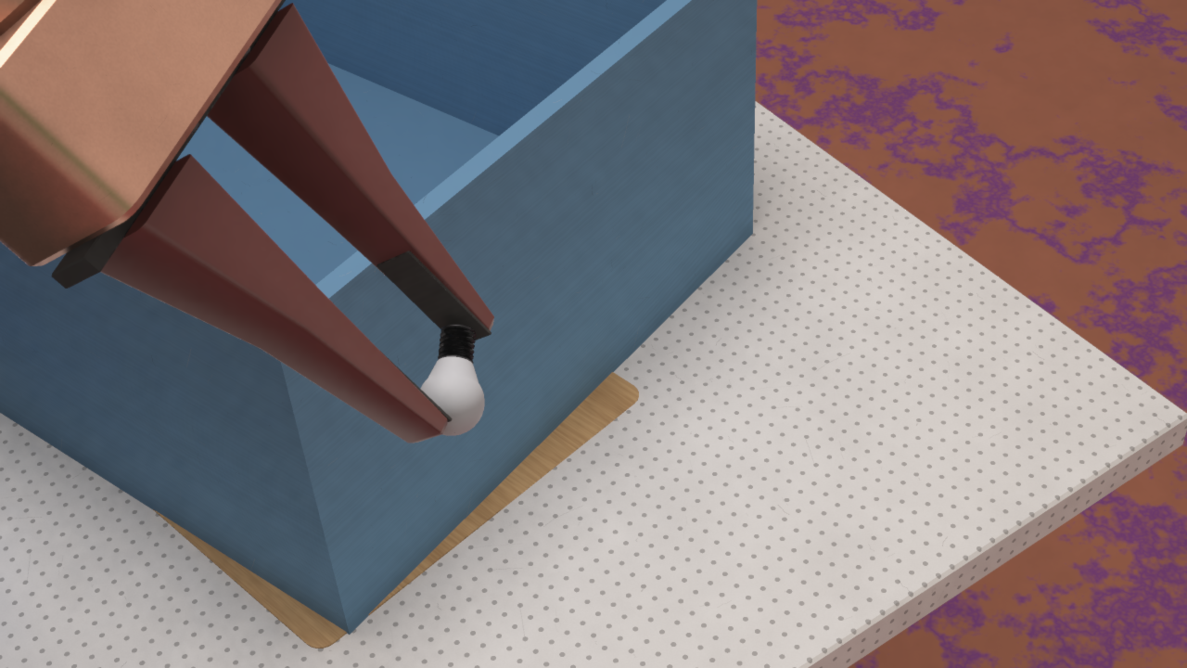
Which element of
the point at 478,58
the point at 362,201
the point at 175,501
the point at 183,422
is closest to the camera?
the point at 362,201

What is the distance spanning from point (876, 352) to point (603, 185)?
0.722ft

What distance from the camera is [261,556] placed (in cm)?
92.1

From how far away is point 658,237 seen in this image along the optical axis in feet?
3.360

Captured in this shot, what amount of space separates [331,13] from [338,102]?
0.765 meters

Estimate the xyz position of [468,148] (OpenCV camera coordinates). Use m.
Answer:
(-0.090, -0.133, 1.213)

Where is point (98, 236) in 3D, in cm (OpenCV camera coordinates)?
(-13.3, -2.6, 45.2)

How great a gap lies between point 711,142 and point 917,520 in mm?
262

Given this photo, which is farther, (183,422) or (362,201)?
(183,422)

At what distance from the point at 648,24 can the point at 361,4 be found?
369mm

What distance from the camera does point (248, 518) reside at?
0.900 metres

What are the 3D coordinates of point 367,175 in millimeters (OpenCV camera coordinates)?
(-71, -49, 527)

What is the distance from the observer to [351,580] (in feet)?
2.921

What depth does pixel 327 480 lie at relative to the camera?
2.741ft

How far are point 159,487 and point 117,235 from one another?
1.719ft

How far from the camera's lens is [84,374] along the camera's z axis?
0.923m

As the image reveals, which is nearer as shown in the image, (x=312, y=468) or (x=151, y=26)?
(x=151, y=26)

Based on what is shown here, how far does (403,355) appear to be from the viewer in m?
0.847

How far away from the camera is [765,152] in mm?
1197

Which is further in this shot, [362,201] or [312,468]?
[312,468]

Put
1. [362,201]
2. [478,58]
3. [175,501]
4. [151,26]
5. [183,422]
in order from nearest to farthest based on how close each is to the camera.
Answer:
[151,26] < [362,201] < [183,422] < [175,501] < [478,58]

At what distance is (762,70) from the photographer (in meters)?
2.747

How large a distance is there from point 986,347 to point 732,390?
16.2 centimetres
